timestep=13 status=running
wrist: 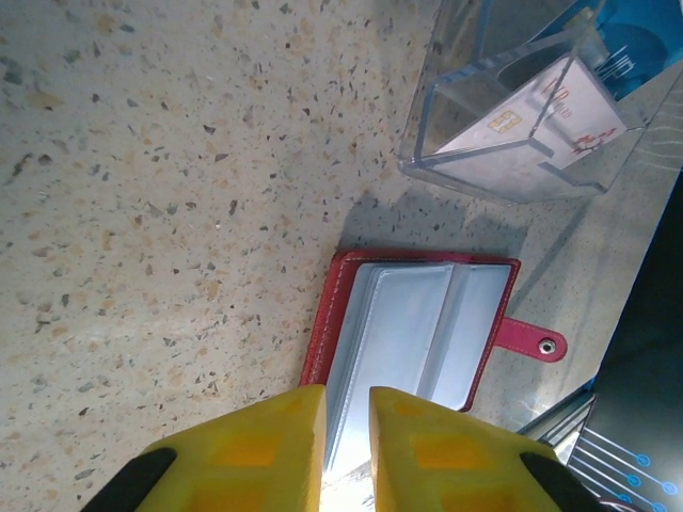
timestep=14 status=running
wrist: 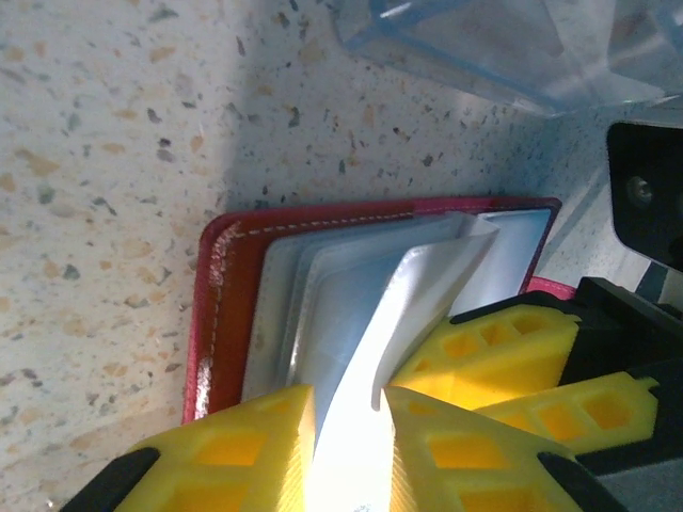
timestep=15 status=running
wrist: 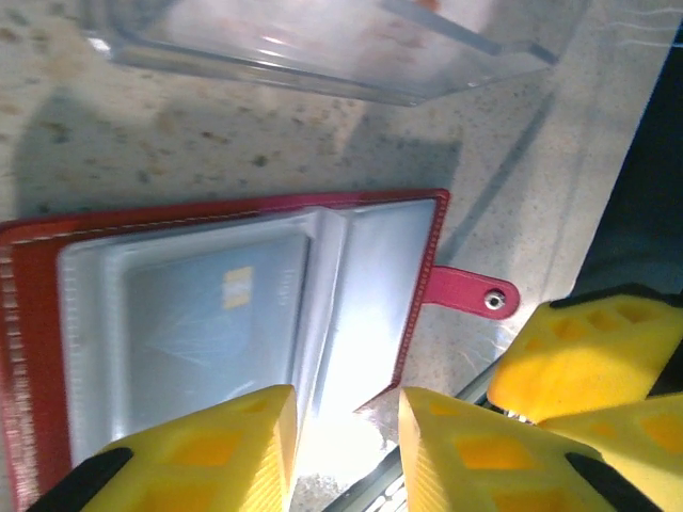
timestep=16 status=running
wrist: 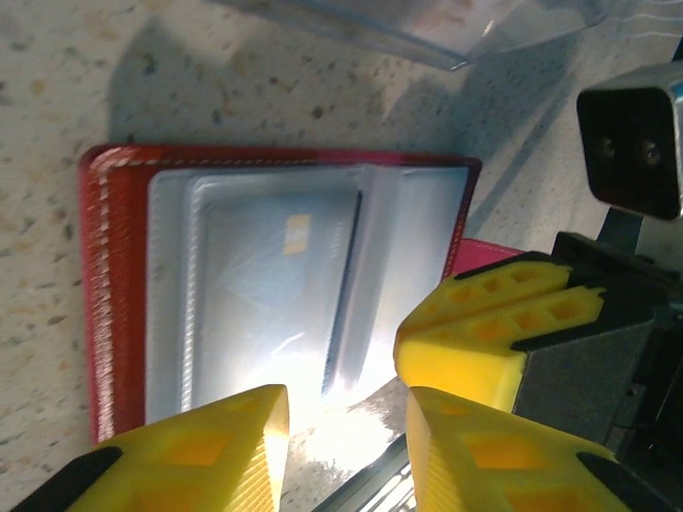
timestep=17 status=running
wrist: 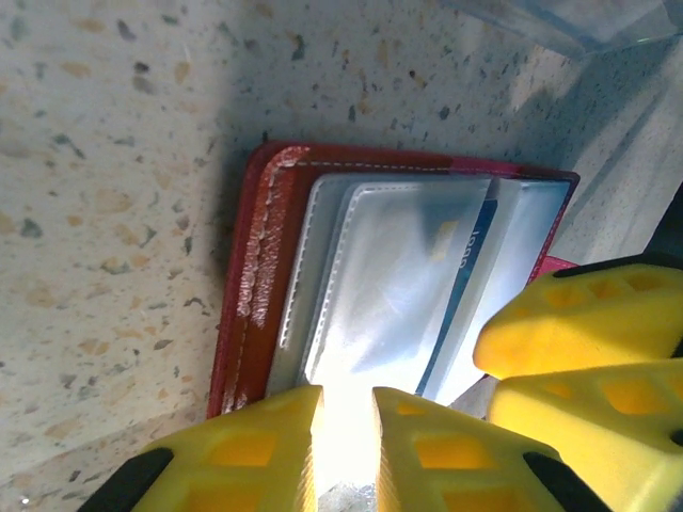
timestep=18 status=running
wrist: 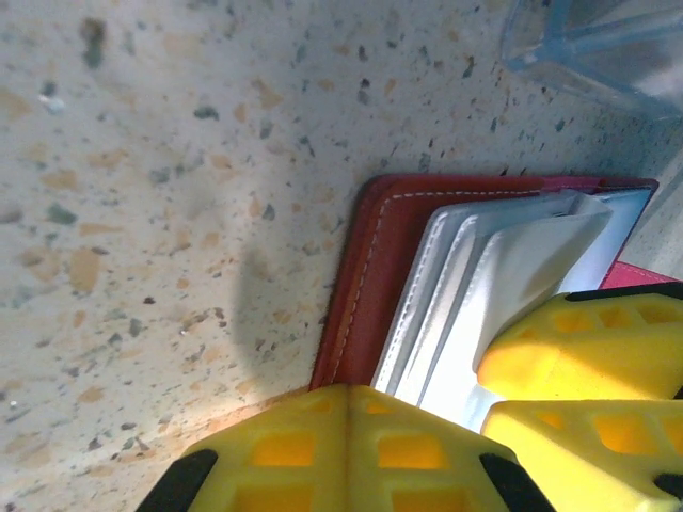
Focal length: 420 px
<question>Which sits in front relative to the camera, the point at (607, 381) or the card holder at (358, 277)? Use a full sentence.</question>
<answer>The point at (607, 381) and the card holder at (358, 277) differ in depth, and the closer of them is the card holder at (358, 277).</answer>
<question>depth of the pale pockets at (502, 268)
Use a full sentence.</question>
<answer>Looking through the camera, the pale pockets at (502, 268) are about 10.4 centimeters away.</answer>
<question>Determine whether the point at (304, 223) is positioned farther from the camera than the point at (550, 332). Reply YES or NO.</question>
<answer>NO</answer>
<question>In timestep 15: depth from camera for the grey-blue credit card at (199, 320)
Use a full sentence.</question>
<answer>The grey-blue credit card at (199, 320) sits 10.1 centimeters from the camera.</answer>
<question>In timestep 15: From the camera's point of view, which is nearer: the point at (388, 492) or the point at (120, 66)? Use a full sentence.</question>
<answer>Looking at the point at (388, 492) and the point at (120, 66), the camera sits closer to the point at (120, 66).</answer>
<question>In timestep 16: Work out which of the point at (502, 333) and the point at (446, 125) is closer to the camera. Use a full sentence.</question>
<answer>Of the point at (502, 333) and the point at (446, 125), the camera is closer to the point at (502, 333).</answer>
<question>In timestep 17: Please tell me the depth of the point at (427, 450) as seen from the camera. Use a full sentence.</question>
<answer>Seen from the camera, the point at (427, 450) lies at a depth of 7.0 centimeters.</answer>
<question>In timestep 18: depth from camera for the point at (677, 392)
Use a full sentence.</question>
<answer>The camera is separated from the point at (677, 392) by 11.8 centimeters.</answer>
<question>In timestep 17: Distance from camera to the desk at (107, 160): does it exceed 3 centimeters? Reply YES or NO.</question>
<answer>YES</answer>
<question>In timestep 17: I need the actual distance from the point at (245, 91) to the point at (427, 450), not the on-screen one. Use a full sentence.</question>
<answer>The point at (245, 91) and the point at (427, 450) sit about 6.5 centimeters from each other.</answer>
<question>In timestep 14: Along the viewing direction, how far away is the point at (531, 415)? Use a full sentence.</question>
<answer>From the lens, the point at (531, 415) is about 10.1 centimeters away.</answer>
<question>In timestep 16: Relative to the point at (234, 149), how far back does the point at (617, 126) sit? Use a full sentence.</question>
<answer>The depth gap between the point at (234, 149) and the farther point at (617, 126) is 3.8 centimeters.</answer>
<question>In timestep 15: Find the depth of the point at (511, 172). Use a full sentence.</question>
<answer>The range from the camera to the point at (511, 172) is 24.3 centimeters.</answer>
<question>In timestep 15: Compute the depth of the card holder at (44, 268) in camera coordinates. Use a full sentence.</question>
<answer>The distance from the camera to the card holder at (44, 268) is 7.4 centimeters.</answer>
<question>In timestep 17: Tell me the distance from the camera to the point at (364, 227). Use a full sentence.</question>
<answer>The range from the camera to the point at (364, 227) is 8.1 centimeters.</answer>
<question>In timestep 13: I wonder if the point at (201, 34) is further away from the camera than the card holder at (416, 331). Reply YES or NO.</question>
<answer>NO</answer>
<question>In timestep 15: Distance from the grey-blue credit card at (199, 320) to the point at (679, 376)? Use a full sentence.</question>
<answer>A straight line from the point at (679, 376) to the grey-blue credit card at (199, 320) would be 14.9 centimeters long.</answer>
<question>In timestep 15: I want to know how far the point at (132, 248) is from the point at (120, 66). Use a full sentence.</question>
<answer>Going straight from the point at (132, 248) to the point at (120, 66) covers 3.5 centimeters.</answer>
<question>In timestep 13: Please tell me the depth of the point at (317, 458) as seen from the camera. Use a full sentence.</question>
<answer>The point at (317, 458) lies at roughly 7.5 centimeters from the camera.</answer>
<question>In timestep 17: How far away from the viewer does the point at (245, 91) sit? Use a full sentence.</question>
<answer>The camera depth at the point at (245, 91) is 6.1 centimeters.</answer>
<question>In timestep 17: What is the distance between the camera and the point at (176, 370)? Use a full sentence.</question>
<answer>The z-distance from the camera to the point at (176, 370) is 7.5 centimeters.</answer>
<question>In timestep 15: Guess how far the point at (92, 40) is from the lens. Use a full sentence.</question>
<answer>Judging by eye, the point at (92, 40) is 7.3 centimeters from the camera.</answer>
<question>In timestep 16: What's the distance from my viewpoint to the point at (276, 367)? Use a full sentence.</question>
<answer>Along the camera's viewing axis, the point at (276, 367) is 12.4 centimeters out.</answer>
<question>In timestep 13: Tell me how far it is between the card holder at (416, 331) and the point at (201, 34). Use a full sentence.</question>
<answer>The real-world distance between the card holder at (416, 331) and the point at (201, 34) is approximately 14.1 centimeters.</answer>
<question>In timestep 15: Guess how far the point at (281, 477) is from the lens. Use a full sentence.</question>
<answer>From the lens, the point at (281, 477) is about 7.6 centimeters away.</answer>
